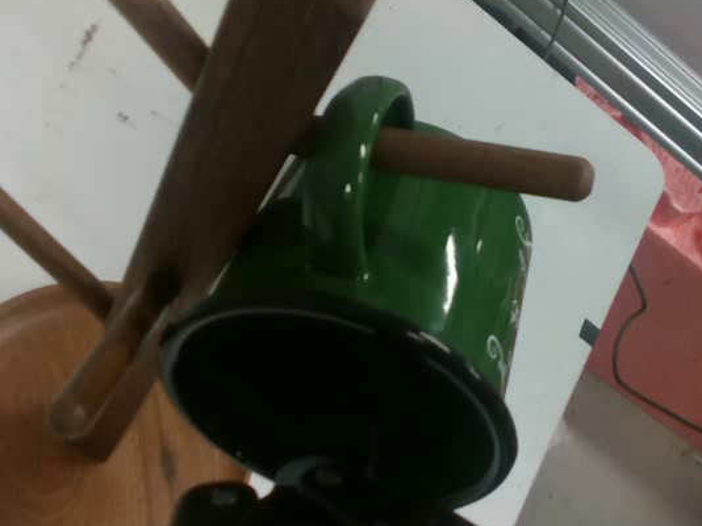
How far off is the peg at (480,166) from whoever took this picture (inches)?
6.5 in
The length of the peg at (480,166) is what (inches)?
1.8 in
